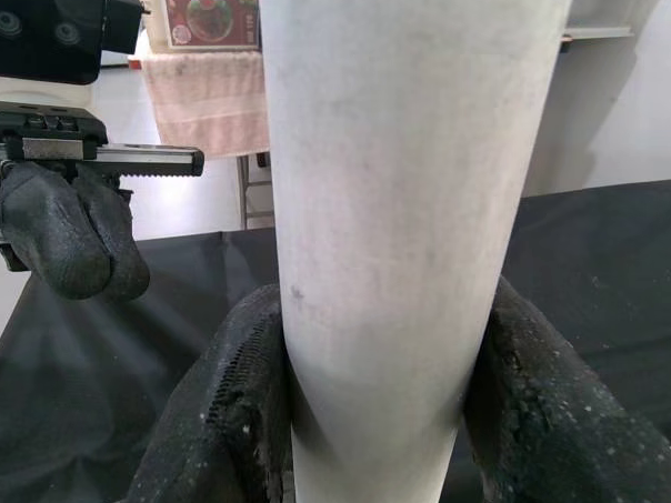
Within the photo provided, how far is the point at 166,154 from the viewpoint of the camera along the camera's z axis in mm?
211

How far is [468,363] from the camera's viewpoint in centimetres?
6.8

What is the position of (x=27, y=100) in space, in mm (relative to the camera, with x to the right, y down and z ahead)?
(-124, -61, 180)

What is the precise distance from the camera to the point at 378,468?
7.5 centimetres

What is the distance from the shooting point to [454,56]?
0.049 meters

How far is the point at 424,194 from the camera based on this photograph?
53mm

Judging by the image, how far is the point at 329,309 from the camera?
60 millimetres

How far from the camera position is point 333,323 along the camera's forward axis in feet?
0.200

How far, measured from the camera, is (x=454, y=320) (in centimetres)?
6.1

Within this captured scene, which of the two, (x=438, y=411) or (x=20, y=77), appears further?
(x=20, y=77)

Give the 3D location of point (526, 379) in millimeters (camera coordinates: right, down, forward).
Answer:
(26, 17, 62)

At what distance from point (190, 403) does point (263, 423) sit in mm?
10

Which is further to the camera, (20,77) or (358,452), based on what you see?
(20,77)

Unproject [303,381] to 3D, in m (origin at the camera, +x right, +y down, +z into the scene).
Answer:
(-0.005, 0.020, 0.070)

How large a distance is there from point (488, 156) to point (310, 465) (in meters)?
0.062

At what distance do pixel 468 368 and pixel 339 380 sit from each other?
0.066 ft

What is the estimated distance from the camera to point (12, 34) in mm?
163

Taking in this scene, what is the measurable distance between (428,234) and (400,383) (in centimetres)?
2.3

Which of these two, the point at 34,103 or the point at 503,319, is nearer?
the point at 503,319

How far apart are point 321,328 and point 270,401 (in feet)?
0.045

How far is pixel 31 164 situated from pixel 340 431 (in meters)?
0.152
